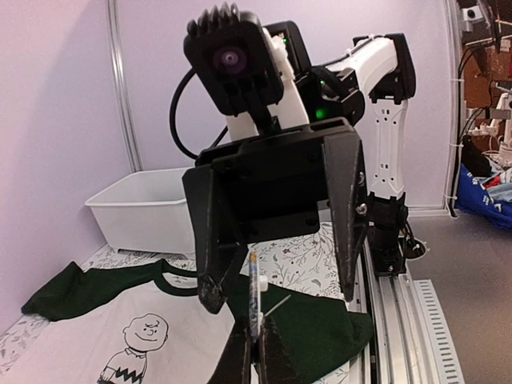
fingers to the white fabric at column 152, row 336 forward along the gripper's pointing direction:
20.4cm
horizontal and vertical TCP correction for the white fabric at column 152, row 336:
18.3cm to the left, then 32.9cm down
